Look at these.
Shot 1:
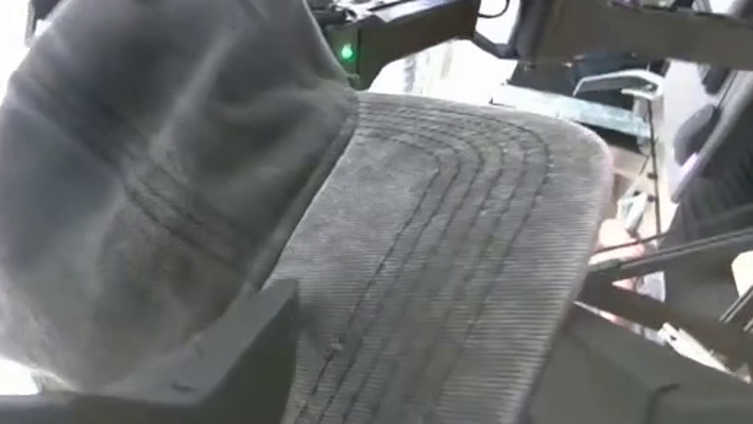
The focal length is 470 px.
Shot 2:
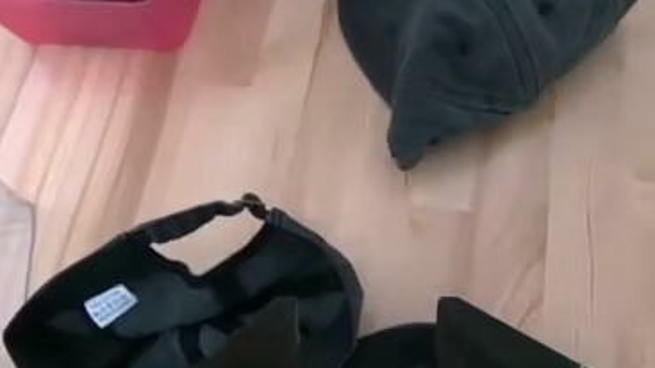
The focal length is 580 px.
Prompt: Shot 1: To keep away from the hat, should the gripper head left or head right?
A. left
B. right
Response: B

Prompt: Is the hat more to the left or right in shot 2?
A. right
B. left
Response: A

